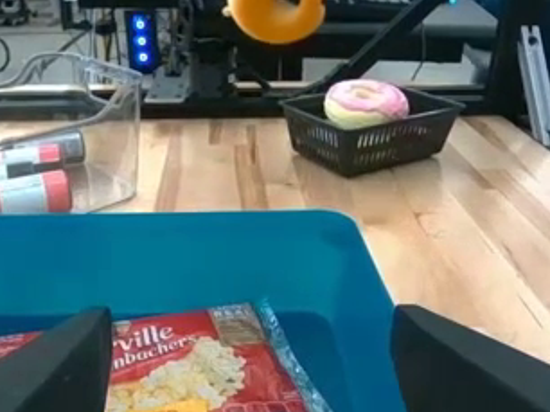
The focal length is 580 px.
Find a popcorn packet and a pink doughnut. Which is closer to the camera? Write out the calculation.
Popcorn packet: pixel (155, 382), depth: about 28.8 cm
Pink doughnut: pixel (367, 99), depth: about 57.1 cm
Comparison: 28.8 < 57.1
Answer: popcorn packet
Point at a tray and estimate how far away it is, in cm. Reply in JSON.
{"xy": [160, 247], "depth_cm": 35.0}
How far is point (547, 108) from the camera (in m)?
0.638
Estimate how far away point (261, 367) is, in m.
0.298
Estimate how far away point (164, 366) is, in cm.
29.8
